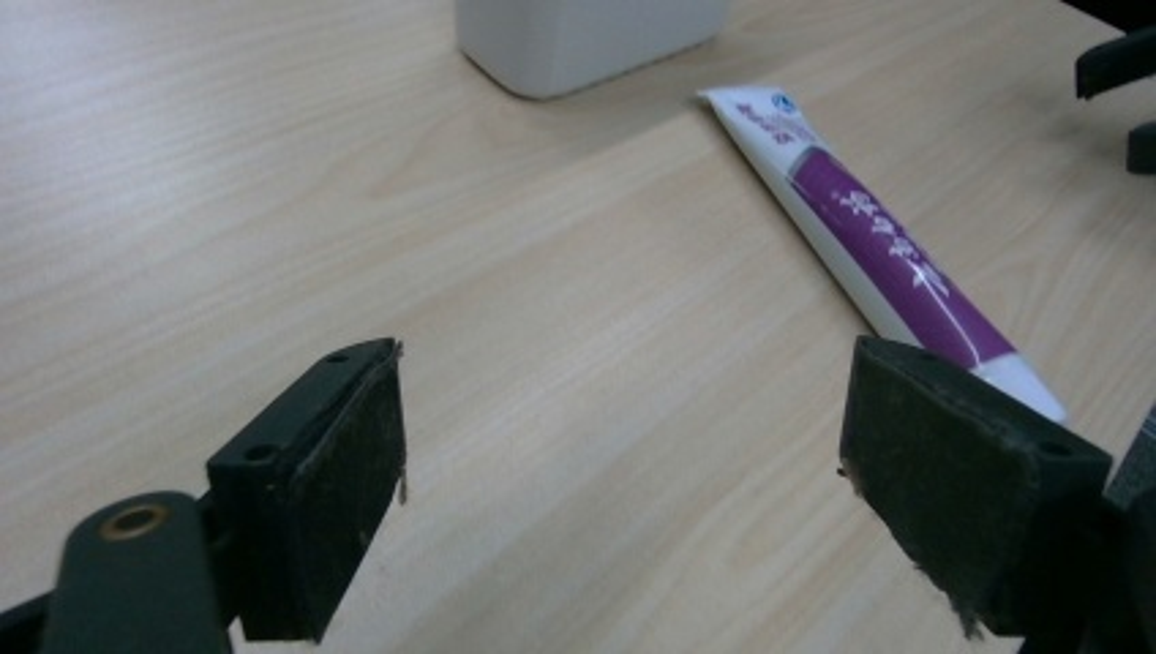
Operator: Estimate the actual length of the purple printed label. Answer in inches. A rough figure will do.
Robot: 4 inches
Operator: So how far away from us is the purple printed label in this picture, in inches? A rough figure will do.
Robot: 8 inches
